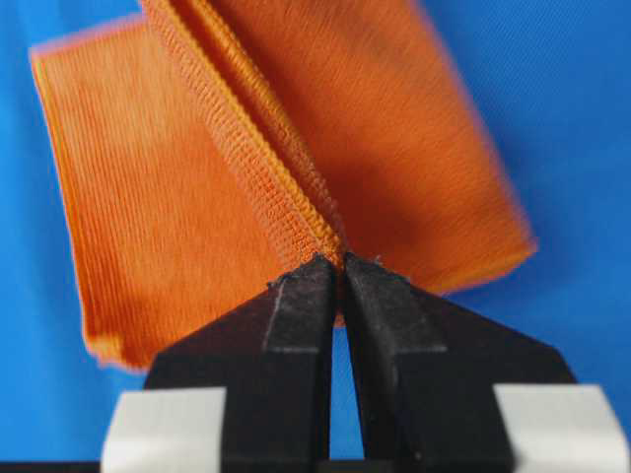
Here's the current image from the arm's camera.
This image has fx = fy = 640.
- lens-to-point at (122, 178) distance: 24.2cm
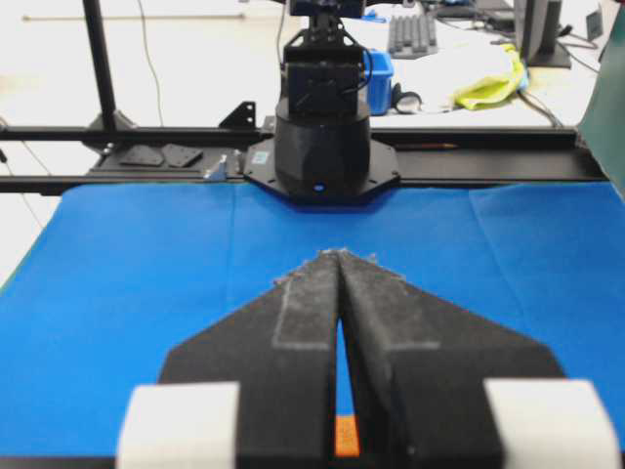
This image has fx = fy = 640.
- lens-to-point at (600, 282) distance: 64.3cm
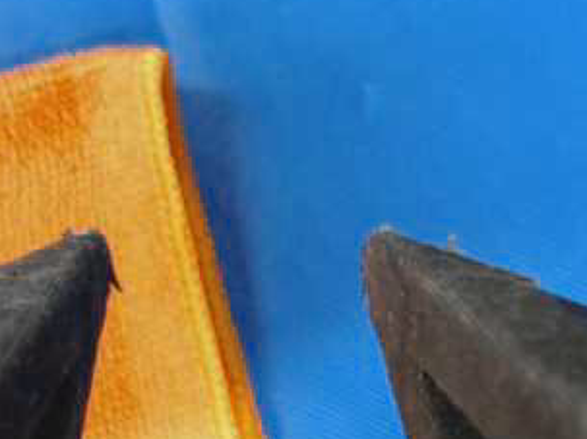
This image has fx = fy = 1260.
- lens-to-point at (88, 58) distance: 26.4cm
